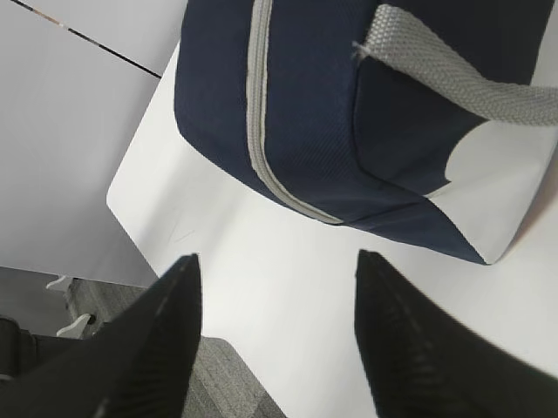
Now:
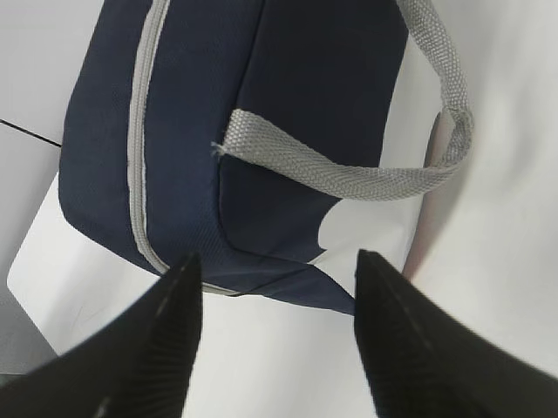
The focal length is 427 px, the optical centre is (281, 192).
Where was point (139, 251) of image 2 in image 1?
[253, 167]
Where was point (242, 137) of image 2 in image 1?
[388, 36]
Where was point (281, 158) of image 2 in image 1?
[429, 66]
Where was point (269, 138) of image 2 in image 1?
[418, 40]
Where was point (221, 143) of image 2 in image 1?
[363, 43]
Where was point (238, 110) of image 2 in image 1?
[384, 5]
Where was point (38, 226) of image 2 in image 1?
[134, 150]
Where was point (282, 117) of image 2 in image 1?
[433, 16]
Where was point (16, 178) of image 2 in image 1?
[114, 103]
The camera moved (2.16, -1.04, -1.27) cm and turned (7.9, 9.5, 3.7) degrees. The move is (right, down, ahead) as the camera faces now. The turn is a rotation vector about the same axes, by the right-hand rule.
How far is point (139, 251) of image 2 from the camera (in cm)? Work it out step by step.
Same point in image 1: (253, 167)
Lens distortion: small
Without the rotation = (253, 167) rotated by (-7.9, -9.5, -3.7) degrees = (181, 230)
Shift in x = 181 - 139 = 42 px
Pixels from centre = 181 - 281 = -100 px
Depth = (focal length * move right - pixels from centre * move ahead) / shift = (427 * 2.16 - (-100) * (-1.27)) / 42 = (922.32 - 127) / 42 = 795.32 / 42 = 18.9 cm
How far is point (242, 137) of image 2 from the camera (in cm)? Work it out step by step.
Same point in image 1: (388, 36)
Lens distortion: small
Without the rotation = (388, 36) rotated by (-7.9, -9.5, -3.7) degrees = (305, 99)
Shift in x = 305 - 242 = 63 px
Pixels from centre = 305 - 281 = 24 px
Depth = (focal length * move right - pixels from centre * move ahead) / shift = (427 * 2.16 - 24 * (-1.27)) / 63 = (922.32 - (-30.48)) / 63 = 952.8 / 63 = 15.1 cm
